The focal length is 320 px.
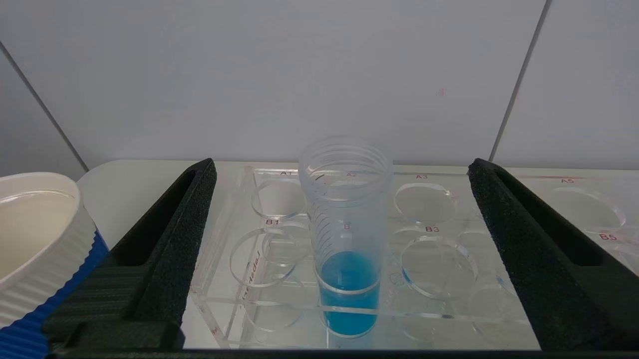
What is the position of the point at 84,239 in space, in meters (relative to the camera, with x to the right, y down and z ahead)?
(-0.107, 0.029, 0.147)

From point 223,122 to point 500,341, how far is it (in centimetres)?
26.3

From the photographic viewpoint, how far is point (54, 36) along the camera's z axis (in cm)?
25.5

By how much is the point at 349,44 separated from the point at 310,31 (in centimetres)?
3.0

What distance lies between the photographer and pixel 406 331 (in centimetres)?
18.7

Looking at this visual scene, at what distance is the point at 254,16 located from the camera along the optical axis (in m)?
0.229

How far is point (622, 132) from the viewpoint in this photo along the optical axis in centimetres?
26.6

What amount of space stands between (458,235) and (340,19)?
0.174m

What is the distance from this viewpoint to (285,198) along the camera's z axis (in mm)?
283

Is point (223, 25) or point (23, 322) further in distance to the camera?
point (223, 25)

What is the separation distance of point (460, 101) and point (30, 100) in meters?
0.393

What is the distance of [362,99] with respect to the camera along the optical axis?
26.5 cm

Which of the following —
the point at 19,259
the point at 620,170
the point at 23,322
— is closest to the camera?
the point at 23,322

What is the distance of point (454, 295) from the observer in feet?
0.647

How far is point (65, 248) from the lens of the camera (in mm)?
135

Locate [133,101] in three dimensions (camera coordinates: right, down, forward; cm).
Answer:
(-16.6, -6.8, 29.0)

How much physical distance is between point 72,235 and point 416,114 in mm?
243

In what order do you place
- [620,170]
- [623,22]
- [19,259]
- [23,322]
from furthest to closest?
[620,170], [623,22], [19,259], [23,322]

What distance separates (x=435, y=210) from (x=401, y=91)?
9.8 centimetres

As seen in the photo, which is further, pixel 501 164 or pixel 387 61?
pixel 501 164

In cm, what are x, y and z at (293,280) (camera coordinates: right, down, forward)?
(-1.6, 7.1, 22.2)

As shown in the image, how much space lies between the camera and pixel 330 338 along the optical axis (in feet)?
0.622
